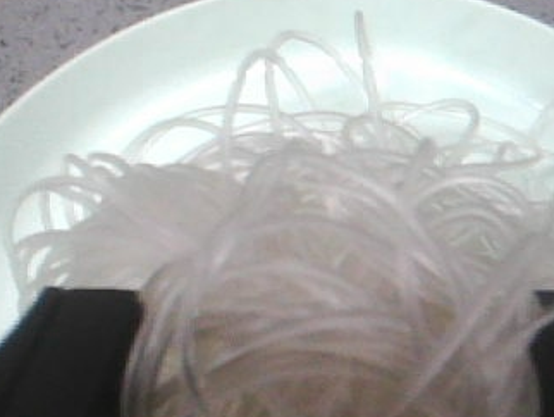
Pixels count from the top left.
How far back from the lens is the vermicelli at (336, 352)? (in centimeters) Tell me briefly.
Roughly 11.0 cm.

Which object has the greater depth, the spot at (262, 176) or the spot at (54, 140)? Tell me briefly.
It would be the spot at (54, 140).

Depth reading at the spot at (279, 252)? (in centimeters) Tell me briefly.
Looks like 12.5 cm.

